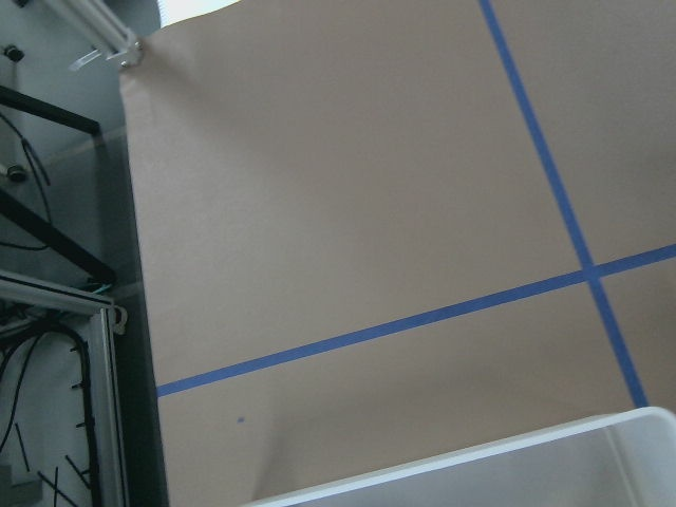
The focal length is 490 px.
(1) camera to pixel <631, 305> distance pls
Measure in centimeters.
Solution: 38.6 centimeters
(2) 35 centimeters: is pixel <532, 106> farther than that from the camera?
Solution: Yes
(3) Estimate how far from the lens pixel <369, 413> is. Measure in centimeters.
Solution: 41.3 centimeters
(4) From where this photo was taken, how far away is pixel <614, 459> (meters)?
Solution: 0.362 meters
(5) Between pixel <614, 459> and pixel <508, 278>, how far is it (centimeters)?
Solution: 15.5 centimeters
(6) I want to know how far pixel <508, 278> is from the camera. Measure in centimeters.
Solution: 41.3 centimeters
